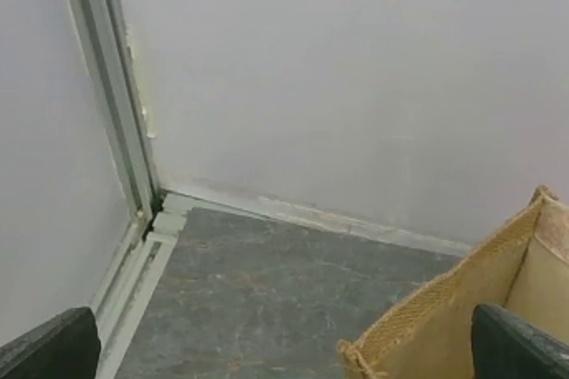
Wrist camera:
### Quick check: fingertips to the bag seen at (430, 351), along the approach axis, how far?
About 124 mm along the axis.

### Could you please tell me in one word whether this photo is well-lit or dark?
Well-lit

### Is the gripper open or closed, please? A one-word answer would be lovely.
Open

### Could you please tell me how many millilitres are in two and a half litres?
2,500 millilitres

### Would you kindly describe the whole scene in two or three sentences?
The photo looks down into a corner with pale walls, a dark grey marbled floor and a light-coloured metal frame or track along the left side. A tan, woven, open-topped bag stands at the lower right. Two dark gripper fingers are visible at the lower left and lower right edges.

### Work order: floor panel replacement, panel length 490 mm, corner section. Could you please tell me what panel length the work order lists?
The work order lists a panel length of 490 mm.

### Check whether the bag seen at (430, 351) lies right of the TCP. Answer yes or no.
Yes.

